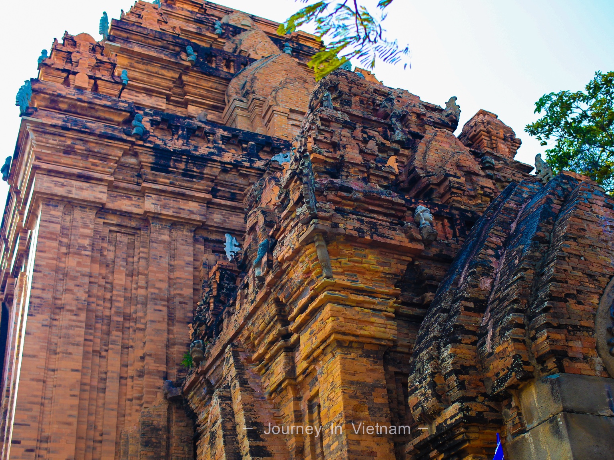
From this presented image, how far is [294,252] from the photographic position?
33.4ft

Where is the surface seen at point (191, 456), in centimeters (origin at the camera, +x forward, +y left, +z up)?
(1383, 220, -431)

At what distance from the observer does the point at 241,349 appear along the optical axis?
39.8 feet

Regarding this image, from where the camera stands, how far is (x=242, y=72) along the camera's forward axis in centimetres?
2431

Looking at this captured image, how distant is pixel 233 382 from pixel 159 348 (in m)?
4.47

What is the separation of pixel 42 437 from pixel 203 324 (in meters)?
3.56

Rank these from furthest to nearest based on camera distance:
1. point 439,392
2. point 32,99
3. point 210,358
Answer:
point 32,99, point 210,358, point 439,392

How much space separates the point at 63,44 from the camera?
19.4 metres

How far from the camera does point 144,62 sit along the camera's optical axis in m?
23.4

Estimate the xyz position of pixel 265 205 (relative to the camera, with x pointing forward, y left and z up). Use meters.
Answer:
(13.46, 0.77, 0.46)

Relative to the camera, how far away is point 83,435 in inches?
551

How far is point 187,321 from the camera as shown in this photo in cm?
1620

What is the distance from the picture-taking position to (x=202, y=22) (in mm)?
27883

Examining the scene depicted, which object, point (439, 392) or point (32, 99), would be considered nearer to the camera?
point (439, 392)

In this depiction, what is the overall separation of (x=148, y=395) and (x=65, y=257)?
139 inches

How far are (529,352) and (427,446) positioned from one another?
5.81ft

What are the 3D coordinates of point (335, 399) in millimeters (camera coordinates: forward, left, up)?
(9133, -363, -2145)

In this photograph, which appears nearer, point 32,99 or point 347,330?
point 347,330

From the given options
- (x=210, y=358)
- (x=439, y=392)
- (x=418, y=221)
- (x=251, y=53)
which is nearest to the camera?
(x=439, y=392)

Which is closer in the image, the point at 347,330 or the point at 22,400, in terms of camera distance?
the point at 347,330

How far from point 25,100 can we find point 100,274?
174 inches

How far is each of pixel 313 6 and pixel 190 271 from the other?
11.3 meters

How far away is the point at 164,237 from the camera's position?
17.3m
